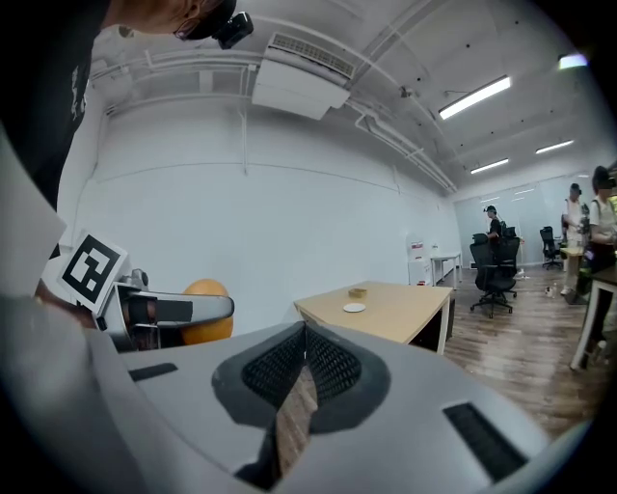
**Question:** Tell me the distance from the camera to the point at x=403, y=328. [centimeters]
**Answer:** Roughly 55 centimetres

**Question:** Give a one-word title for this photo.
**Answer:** Workspace

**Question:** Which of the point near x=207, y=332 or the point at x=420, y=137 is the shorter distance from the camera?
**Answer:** The point near x=207, y=332

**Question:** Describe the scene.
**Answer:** A fisheye view shows grey gripper jaws in the foreground, with a light wooden table holding a white plate and a small tan object beyond them. On the left, someone in dark clothing is next to another gripper with a black-and-white square marker, near a rounded orange object. More people, black office chairs and tables are on the right, in a white-walled room.

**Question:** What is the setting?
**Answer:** An office-like indoor workspace

